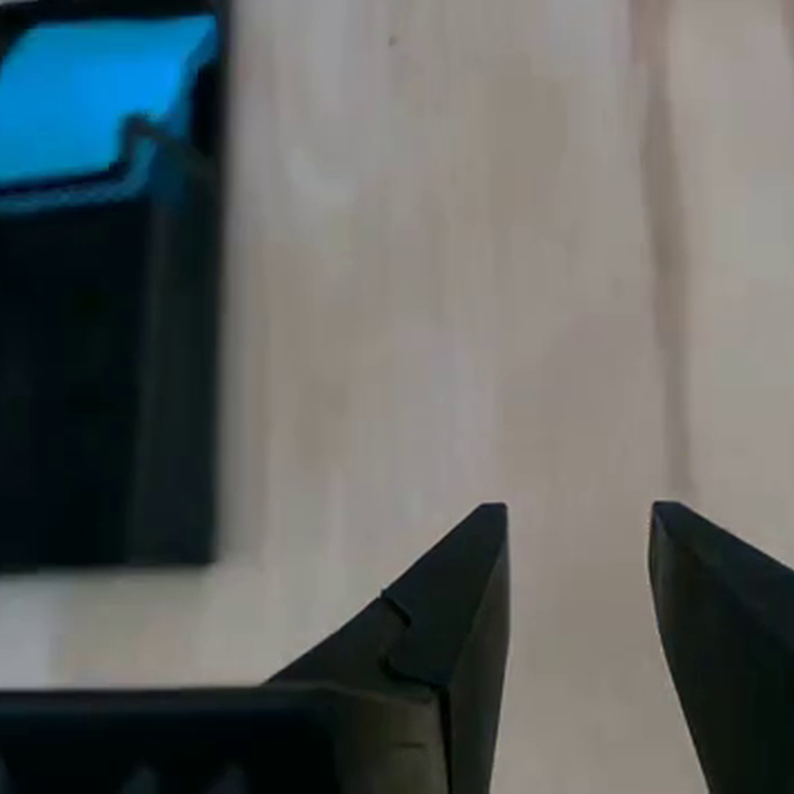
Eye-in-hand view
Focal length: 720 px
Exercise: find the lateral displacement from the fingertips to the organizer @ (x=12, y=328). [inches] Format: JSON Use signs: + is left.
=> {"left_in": 6.6}
